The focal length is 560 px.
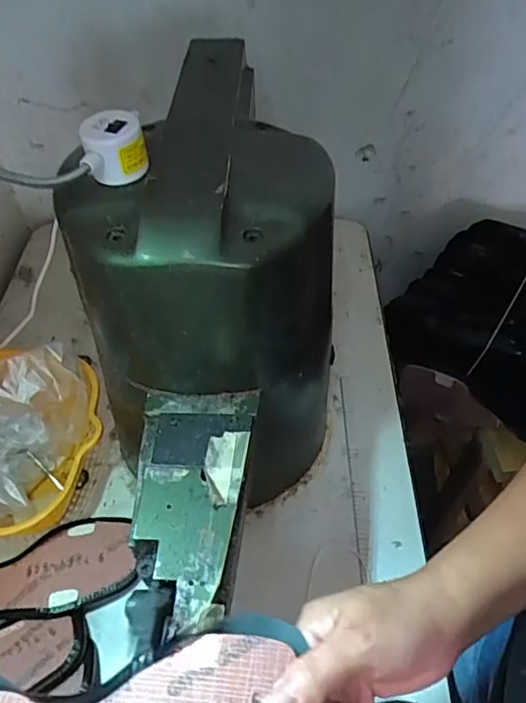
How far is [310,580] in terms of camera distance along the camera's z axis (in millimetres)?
519

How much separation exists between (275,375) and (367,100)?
20.04 inches

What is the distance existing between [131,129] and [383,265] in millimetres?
674

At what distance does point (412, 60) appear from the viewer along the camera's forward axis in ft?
2.208

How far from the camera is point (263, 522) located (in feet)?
1.819

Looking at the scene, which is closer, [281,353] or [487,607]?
[487,607]

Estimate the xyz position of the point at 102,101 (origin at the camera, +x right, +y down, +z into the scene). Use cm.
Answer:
(-20.5, -31.9, 71.5)

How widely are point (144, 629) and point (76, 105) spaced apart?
65.6 cm

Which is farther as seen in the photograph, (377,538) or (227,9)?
(227,9)

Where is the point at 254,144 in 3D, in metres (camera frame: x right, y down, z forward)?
(-0.006, -0.150, 0.405)

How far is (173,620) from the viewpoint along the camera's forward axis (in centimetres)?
32.4

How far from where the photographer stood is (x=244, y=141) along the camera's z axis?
402 millimetres

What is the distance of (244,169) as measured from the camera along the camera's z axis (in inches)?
14.99

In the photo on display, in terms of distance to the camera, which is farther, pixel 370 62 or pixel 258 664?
pixel 370 62

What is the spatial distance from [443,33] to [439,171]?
0.240 m

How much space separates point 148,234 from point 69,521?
34.6cm

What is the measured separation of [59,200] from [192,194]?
3.60 inches

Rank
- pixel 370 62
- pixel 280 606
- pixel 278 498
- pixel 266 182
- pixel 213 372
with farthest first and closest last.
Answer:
1. pixel 370 62
2. pixel 278 498
3. pixel 280 606
4. pixel 213 372
5. pixel 266 182

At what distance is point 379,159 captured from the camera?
2.606 ft

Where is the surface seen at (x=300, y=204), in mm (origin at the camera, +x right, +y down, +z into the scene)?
(25, -97, 370)

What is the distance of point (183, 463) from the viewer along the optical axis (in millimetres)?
394

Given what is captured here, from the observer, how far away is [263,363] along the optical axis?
42.1 cm

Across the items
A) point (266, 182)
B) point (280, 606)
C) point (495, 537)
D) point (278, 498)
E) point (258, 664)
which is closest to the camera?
point (258, 664)
